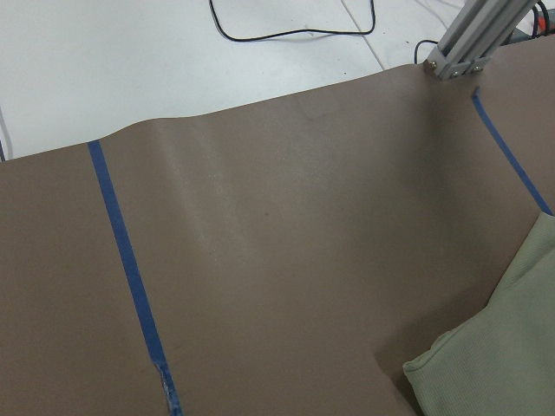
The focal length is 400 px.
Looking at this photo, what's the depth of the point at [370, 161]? 399 millimeters.
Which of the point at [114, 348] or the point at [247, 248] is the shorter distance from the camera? The point at [114, 348].
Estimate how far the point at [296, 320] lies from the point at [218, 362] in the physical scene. 68 millimeters.
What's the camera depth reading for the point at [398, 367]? 324 millimeters.
